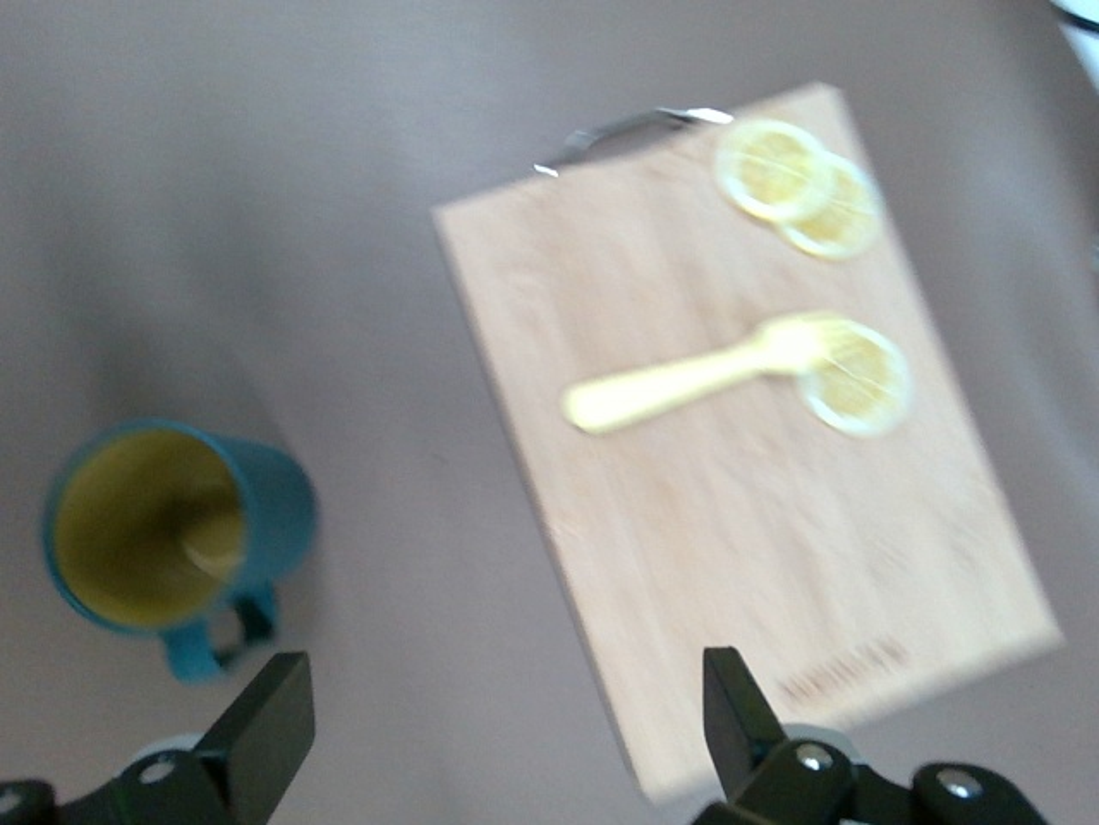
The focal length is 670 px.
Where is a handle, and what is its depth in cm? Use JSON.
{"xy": [601, 404], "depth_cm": 34.2}
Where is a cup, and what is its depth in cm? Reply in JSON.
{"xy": [177, 523], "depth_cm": 33.7}
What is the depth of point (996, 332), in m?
0.373
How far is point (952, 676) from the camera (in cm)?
35.4
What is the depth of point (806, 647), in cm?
34.3
